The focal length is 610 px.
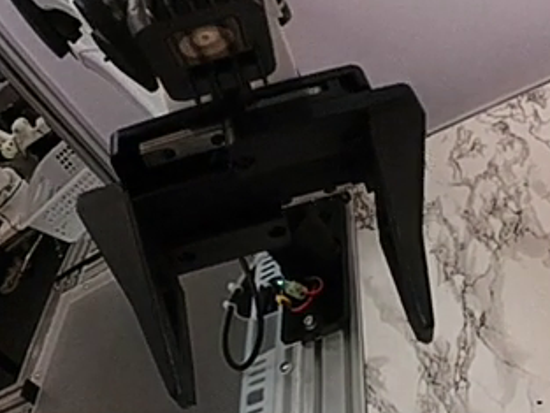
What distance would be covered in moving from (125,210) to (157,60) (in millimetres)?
54

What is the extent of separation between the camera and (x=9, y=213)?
129.5 cm

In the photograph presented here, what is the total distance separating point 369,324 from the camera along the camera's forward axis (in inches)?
20.32

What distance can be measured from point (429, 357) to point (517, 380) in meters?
0.080

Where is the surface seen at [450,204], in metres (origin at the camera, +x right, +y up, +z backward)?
(0.169, 0.003, -0.566)

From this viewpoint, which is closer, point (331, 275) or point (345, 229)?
point (331, 275)

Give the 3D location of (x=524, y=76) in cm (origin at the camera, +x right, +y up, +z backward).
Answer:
(29.8, 16.3, -68.1)

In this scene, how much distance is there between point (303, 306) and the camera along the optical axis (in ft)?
1.830

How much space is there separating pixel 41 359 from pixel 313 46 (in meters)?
0.593

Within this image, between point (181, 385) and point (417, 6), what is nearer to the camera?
point (181, 385)

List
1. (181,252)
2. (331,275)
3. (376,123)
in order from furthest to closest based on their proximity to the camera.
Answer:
(331,275)
(181,252)
(376,123)

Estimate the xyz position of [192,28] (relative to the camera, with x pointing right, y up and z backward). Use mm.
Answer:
(-24, 50, -165)

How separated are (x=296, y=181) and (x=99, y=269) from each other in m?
0.766

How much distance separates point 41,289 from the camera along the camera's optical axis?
309.1 cm

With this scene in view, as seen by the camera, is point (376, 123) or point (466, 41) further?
point (466, 41)

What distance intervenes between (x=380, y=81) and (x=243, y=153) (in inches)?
20.75

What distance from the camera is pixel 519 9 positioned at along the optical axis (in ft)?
2.086

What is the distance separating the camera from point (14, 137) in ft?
4.058

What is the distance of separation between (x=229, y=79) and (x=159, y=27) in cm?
5.3

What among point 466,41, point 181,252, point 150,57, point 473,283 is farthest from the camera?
point 466,41

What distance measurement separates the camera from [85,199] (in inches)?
8.14

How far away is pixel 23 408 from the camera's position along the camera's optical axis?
0.772 metres

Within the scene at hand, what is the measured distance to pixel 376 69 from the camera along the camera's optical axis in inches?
27.55
